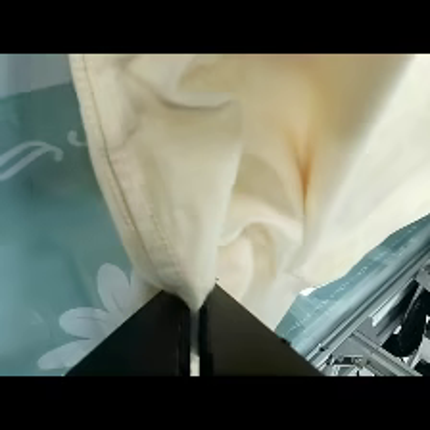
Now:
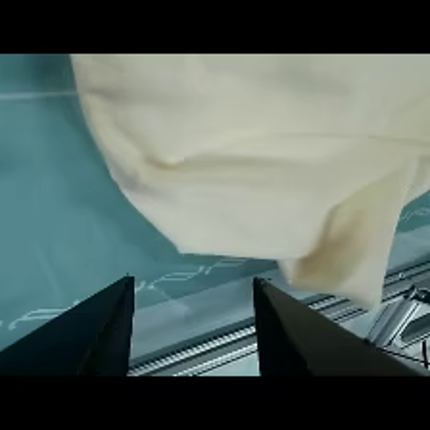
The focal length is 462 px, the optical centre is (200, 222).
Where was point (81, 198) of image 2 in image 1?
out of view
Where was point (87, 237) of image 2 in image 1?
out of view
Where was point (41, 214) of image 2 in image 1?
out of view
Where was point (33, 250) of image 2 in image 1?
out of view
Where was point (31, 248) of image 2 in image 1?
out of view
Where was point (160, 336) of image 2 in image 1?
out of view
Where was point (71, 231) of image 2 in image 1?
out of view
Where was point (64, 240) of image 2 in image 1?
out of view
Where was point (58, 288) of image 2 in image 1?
out of view
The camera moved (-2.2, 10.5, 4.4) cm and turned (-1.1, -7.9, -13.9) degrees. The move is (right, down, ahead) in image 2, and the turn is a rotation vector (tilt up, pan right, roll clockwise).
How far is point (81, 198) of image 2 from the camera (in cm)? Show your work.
Match in image 1: out of view, so can't triangulate
Depth ≈ 19.3 cm
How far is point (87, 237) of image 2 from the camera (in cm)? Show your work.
Match in image 1: out of view, so can't triangulate
Depth ≈ 20.8 cm
